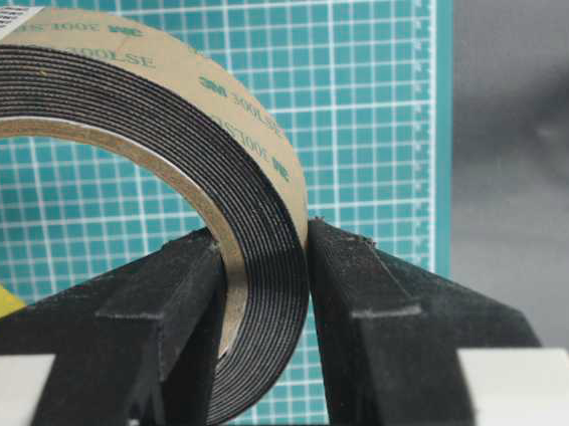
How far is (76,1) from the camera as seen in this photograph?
29.6 cm

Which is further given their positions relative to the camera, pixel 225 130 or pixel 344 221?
pixel 344 221

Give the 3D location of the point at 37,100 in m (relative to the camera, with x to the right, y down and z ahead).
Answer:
(-0.048, -0.022, 0.123)

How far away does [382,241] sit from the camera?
0.332 meters

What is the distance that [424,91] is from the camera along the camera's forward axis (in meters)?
0.312

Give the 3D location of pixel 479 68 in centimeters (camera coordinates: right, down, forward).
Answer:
(9.6, -7.1, 31.4)

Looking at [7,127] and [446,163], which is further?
[446,163]

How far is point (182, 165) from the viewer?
0.129 metres

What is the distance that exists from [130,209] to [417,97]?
0.154m

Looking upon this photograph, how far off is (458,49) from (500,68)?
23 millimetres

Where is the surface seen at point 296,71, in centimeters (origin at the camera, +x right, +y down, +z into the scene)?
(0.6, -6.8, 30.7)

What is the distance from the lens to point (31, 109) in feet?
0.405

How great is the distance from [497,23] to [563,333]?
0.180 metres

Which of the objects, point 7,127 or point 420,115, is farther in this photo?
point 420,115

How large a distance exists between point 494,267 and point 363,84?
126 millimetres

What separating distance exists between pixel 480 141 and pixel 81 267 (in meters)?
0.215

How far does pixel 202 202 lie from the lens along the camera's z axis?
13.3cm

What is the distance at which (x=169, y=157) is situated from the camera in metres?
0.128

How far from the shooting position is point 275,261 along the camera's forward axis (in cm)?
14.1

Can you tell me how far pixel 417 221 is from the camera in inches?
13.01

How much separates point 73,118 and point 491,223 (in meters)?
0.266
